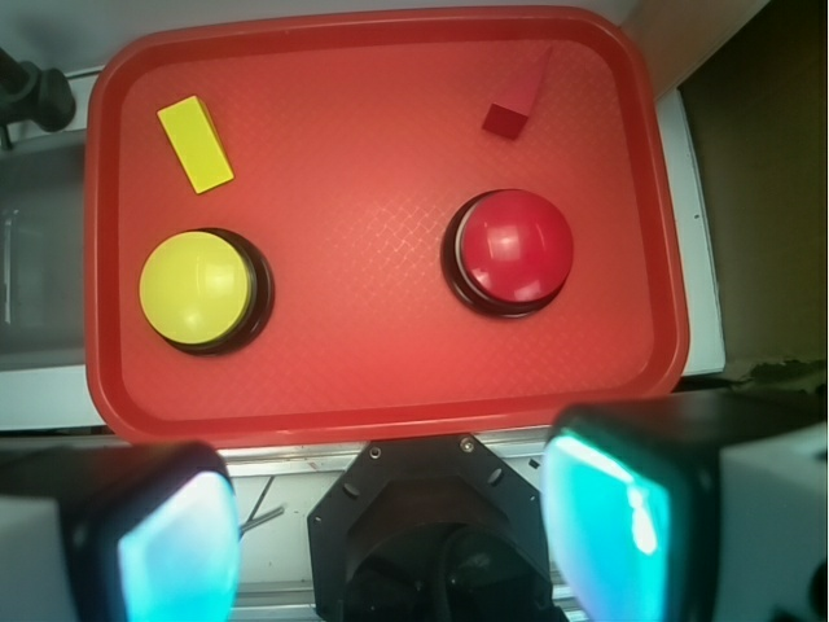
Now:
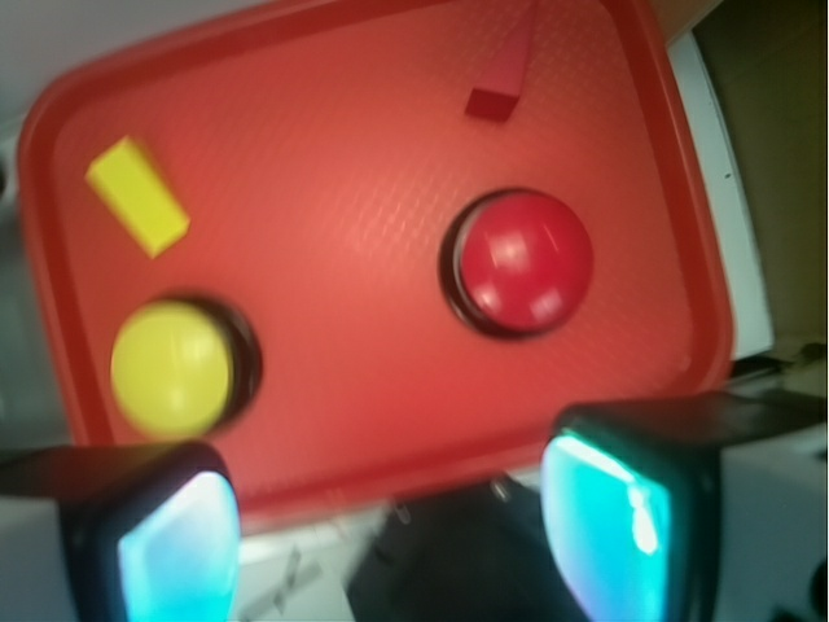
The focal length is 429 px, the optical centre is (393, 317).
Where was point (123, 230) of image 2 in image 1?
[174, 171]
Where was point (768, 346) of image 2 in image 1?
[720, 368]
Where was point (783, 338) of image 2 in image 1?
[734, 361]
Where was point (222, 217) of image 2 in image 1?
[263, 174]
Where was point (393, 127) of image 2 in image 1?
[421, 128]
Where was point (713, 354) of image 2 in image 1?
[669, 363]
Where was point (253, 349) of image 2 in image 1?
[269, 287]
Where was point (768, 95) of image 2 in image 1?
[735, 147]
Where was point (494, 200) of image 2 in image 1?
[497, 193]
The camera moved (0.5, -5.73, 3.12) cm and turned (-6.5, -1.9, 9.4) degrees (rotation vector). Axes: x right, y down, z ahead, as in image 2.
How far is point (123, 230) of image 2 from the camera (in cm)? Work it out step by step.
Same point in image 1: (174, 171)
Lens distortion: too large to triangulate
Depth by eye ≈ 26.2 cm
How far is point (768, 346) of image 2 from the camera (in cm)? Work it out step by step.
Same point in image 1: (720, 368)
Lens distortion: too large to triangulate
Depth by eye ≈ 26.7 cm
